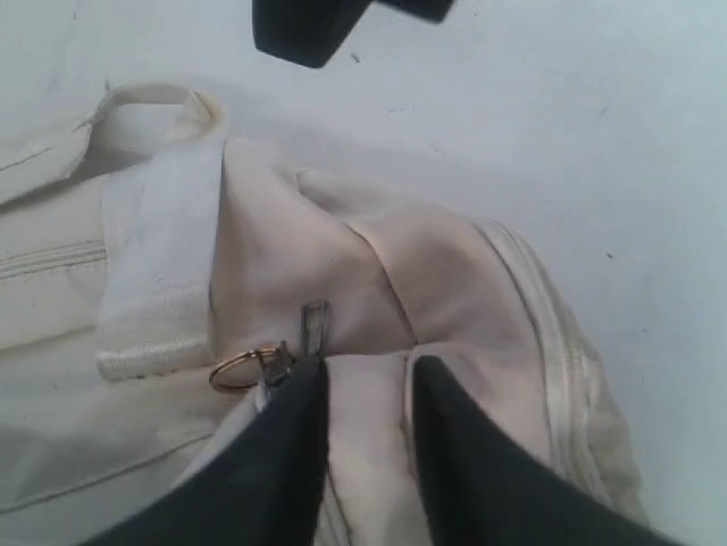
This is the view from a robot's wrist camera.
* **the spot at [23, 158] depth:** 31.2 centimeters.
* **true distance the spot at [149, 337] to the spot at [586, 64]:** 28.3 centimeters.
* **measured distance the spot at [47, 155] to the spot at [206, 520]:** 29.9 centimeters.
* **the spot at [682, 232] depth from viewpoint:** 29.4 centimeters.
